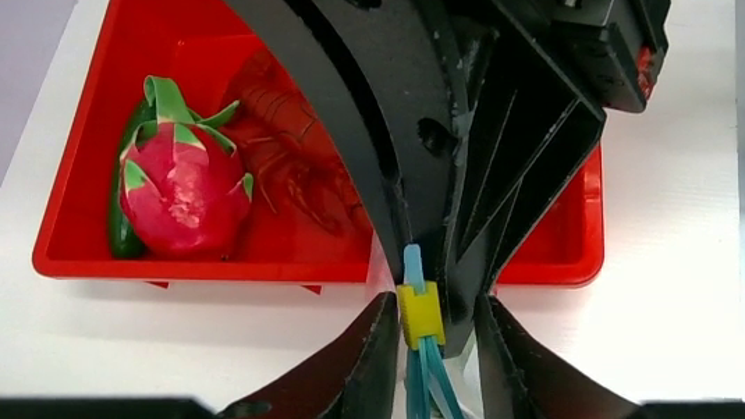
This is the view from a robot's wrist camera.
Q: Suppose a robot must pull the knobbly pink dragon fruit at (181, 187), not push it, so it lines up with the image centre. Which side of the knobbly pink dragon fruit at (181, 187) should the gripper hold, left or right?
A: Right
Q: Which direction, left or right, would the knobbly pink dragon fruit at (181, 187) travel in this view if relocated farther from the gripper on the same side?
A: Left
